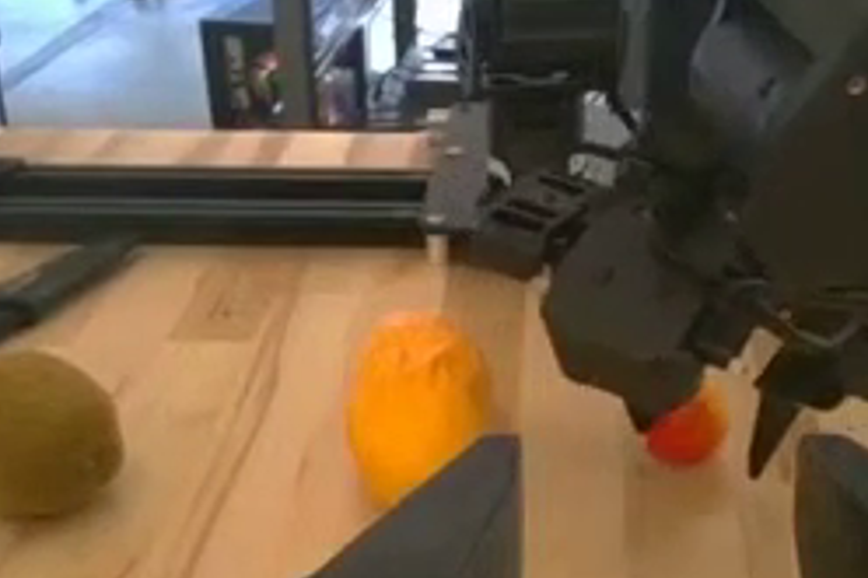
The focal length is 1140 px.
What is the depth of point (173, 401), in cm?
50.3
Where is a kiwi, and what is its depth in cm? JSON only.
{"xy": [26, 415], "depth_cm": 41.4}
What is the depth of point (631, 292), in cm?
34.6
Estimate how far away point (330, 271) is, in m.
0.620
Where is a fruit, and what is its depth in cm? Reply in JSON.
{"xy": [421, 376], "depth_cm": 43.7}
